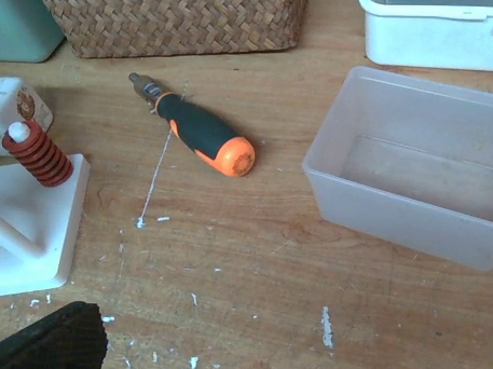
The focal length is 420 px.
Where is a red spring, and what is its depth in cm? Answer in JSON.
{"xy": [37, 153], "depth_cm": 32.5}
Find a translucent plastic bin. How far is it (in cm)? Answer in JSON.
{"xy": [425, 166], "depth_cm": 35.0}
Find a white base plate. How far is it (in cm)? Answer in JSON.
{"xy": [44, 213], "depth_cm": 34.0}
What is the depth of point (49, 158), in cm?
33.4
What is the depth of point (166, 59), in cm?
46.7
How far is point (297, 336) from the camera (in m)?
0.279
